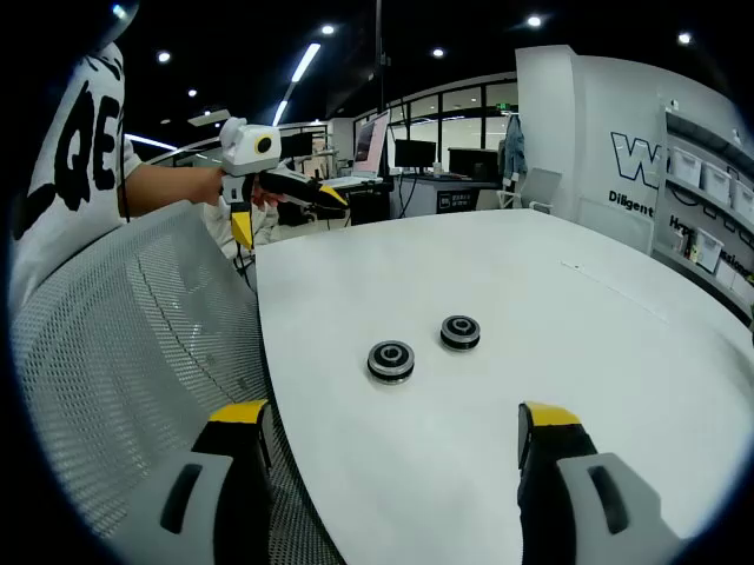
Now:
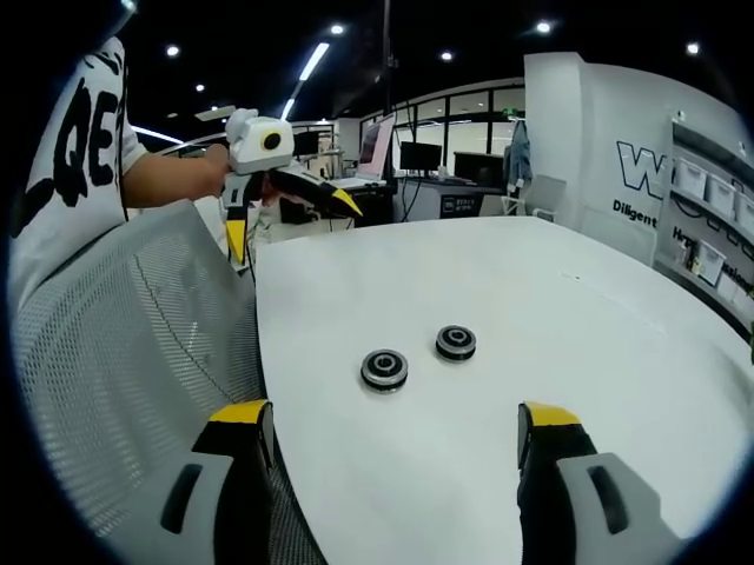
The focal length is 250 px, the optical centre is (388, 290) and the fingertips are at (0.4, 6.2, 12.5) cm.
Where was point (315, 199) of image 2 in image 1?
[309, 198]
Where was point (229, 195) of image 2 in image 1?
[229, 193]
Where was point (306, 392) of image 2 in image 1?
[313, 385]
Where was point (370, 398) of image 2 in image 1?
[377, 389]
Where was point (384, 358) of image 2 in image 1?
[391, 349]
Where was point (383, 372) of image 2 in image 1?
[390, 363]
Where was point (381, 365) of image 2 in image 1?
[387, 356]
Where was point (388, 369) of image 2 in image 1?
[394, 359]
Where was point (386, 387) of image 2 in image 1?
[394, 377]
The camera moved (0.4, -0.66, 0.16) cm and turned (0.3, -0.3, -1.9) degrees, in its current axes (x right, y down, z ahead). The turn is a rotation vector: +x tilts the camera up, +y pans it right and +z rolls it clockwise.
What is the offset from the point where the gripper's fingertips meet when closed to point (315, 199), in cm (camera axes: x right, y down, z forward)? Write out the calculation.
Same point in image 1: (309, 198)
Lens distortion: small
With the camera's turn undone = (309, 198) rotated by (-0.3, 0.3, 1.9) degrees = (314, 197)
Parallax in y = 197 - 199 = -2 px, too small to triangulate
Depth: about 28.7 cm
Right of the camera: about -9.0 cm
Down from the camera: about -11.2 cm
From the fingertips = (right, down, depth) - fingertips = (-9.0, -11.2, 28.7) - (0.4, 6.2, 12.5) = (-9.4, -17.4, 16.2) cm
If I closed now, would that point be between the fingertips? no
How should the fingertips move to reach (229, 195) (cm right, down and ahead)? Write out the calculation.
Same point in image 1: (229, 193)
Lens distortion: too large to triangulate
Depth: about 22.6 cm
Right of the camera: about -17.9 cm
Down from the camera: about -10.6 cm
From the fingertips = (right, down, depth) - fingertips = (-17.9, -10.6, 22.6) - (0.4, 6.2, 12.5) = (-18.3, -16.8, 10.1) cm
If I closed now, would that point be between the fingertips? no
